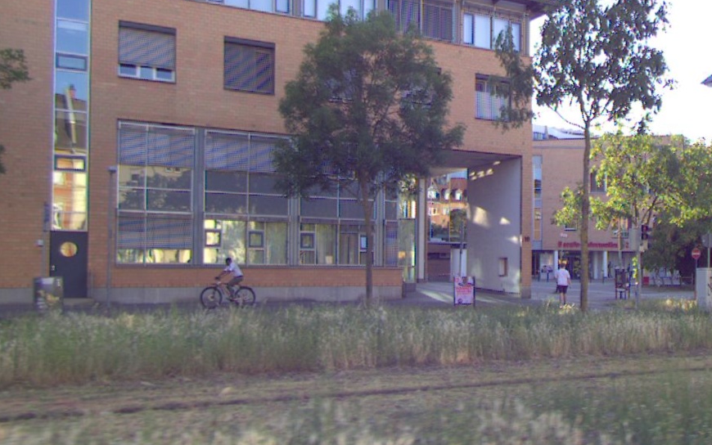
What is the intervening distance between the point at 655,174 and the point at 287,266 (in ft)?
49.6

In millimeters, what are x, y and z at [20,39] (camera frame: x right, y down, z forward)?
(-11374, -6024, 30396)

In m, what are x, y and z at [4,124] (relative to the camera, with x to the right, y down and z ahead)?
(-11.80, -3.17, 30.13)

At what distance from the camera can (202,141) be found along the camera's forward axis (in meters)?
32.5

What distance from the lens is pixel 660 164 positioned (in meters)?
29.7

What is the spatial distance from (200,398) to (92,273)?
22983 millimetres

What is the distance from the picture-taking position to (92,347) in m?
11.1

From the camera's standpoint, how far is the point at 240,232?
33251 millimetres

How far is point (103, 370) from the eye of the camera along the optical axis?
36.1ft

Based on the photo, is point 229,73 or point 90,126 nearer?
point 90,126

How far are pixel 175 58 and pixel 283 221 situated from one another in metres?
7.15

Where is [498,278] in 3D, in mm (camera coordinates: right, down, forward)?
(7055, 2649, 39061)

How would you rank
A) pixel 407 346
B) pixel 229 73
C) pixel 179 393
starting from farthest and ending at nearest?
pixel 229 73 → pixel 407 346 → pixel 179 393

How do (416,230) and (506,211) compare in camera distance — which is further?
(416,230)

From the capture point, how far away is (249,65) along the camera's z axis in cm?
3357

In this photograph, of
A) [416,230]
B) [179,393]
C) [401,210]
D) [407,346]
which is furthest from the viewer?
[416,230]

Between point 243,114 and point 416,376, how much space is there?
23654mm

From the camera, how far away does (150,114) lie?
31839 mm

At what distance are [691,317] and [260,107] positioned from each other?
2166cm

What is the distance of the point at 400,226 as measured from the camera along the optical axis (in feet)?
135

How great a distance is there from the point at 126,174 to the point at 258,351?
21398 millimetres

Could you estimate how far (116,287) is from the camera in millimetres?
31164
